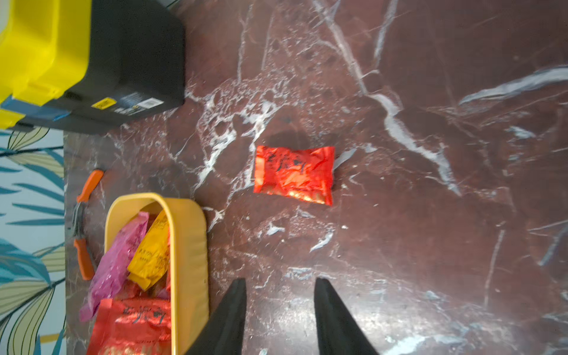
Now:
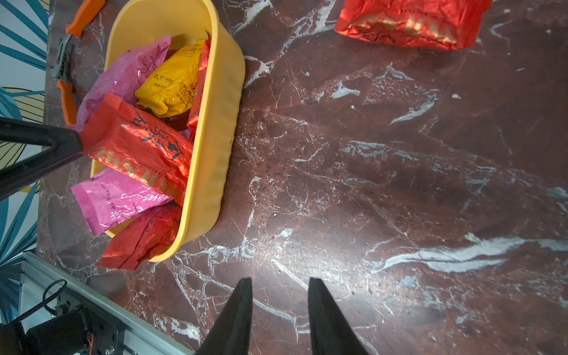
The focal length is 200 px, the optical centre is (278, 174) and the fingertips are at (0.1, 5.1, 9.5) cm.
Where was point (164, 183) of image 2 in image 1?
[159, 347]
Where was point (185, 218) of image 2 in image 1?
out of view
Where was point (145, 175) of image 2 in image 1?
[143, 350]
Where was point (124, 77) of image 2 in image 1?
[118, 261]
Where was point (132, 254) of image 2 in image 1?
out of view
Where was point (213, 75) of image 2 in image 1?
[176, 249]
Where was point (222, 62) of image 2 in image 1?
[182, 232]
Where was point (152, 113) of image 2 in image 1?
[139, 289]
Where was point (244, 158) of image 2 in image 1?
[219, 289]
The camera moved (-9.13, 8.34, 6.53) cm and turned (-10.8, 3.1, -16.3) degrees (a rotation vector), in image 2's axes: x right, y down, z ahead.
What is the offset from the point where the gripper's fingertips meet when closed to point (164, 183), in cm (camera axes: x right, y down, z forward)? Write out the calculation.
In image 1: (159, 347)
Lens distortion: small, but non-square pixels can throw off triangulation
Estimated depth ≈ 18.1 cm
Right of the camera = (x − centre x) × depth ÷ focal length = (164 − 278) × 18.1 ÷ 200 = -10.3 cm
Down from the camera = (y − centre y) × depth ÷ focal length = (183 − 174) × 18.1 ÷ 200 = 0.8 cm
Offset = (right, down, depth) − fingertips = (-10.3, 0.8, 18.1) − (0.1, 5.1, 9.5) = (-10.4, -4.3, 8.6) cm
Would the fingertips close on that exact spot? no
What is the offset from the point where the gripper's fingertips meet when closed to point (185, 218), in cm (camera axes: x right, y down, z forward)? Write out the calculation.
In image 1: out of view, so can't triangulate
Estimated depth ≈ 17.9 cm
Right of the camera ≈ -8.3 cm
Down from the camera ≈ 3.7 cm
Offset = (right, down, depth) − fingertips = (-8.3, 3.7, 17.9) − (0.1, 5.1, 9.5) = (-8.4, -1.4, 8.4) cm
Would the fingertips close on that exact spot? no
